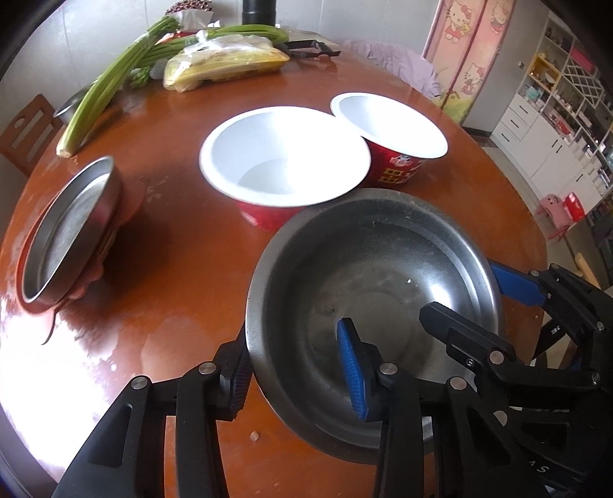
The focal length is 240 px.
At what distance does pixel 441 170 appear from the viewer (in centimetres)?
22.8

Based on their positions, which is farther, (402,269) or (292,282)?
(402,269)

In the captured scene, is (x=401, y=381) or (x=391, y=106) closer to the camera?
(x=401, y=381)

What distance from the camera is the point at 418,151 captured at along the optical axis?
0.193m

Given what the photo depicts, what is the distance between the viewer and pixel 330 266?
0.141m

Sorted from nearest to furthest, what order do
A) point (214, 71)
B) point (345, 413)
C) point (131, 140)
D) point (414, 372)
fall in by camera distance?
point (345, 413) → point (414, 372) → point (131, 140) → point (214, 71)

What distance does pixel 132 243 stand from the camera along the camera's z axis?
15.7 cm

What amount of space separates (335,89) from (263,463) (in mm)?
451

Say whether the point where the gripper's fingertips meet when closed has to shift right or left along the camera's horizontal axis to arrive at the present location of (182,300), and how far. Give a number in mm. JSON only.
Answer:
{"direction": "left", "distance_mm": 79}

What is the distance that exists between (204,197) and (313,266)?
0.380ft

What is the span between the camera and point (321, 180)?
183mm

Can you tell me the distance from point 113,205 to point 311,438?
180mm

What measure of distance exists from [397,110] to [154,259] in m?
0.264

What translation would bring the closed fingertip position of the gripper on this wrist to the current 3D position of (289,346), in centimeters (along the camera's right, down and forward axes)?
(-0.7, 1.0, -1.2)

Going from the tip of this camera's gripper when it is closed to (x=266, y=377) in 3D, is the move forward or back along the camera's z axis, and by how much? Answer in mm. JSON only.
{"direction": "back", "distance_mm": 41}

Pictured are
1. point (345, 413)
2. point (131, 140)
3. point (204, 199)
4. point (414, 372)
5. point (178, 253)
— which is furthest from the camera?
point (131, 140)

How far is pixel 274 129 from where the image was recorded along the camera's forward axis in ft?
0.547

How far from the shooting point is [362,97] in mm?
189

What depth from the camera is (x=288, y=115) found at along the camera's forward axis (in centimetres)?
16.1

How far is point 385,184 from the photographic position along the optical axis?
7.72 inches

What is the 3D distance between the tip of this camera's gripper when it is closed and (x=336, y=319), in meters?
0.024

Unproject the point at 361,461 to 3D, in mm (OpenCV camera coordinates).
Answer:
(26, 89, 75)

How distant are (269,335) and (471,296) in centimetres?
12.5

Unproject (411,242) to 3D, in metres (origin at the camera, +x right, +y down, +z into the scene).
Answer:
(0.071, -0.013, 0.143)

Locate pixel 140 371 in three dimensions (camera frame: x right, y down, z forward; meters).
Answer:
(-0.105, 0.071, 0.115)

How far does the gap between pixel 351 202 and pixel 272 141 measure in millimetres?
96
